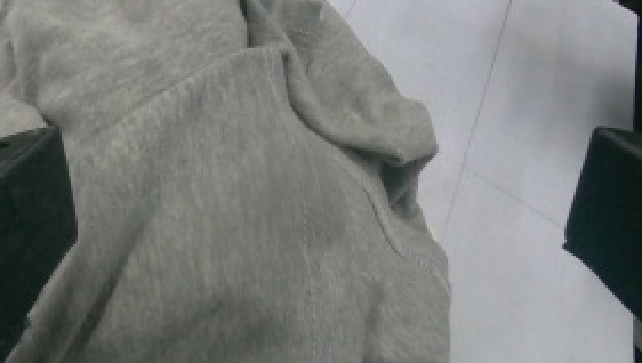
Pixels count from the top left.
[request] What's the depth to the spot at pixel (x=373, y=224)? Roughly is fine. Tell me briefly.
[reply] The range from the camera to the spot at pixel (x=373, y=224) is 16cm.
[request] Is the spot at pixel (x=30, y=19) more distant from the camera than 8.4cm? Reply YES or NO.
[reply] YES
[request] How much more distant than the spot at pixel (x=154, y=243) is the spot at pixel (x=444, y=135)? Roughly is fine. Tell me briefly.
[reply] Depth-wise, the spot at pixel (x=444, y=135) exceeds the spot at pixel (x=154, y=243) by 15cm.
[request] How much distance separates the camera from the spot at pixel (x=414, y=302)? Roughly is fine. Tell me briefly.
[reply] The spot at pixel (x=414, y=302) appears at a camera distance of 17cm.
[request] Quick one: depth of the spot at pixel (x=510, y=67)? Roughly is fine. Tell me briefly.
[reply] In this image, the depth of the spot at pixel (x=510, y=67) is roughly 32cm.
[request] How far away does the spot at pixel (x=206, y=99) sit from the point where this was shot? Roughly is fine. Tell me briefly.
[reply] From the viewpoint of this photo, the spot at pixel (x=206, y=99) is 12cm away.
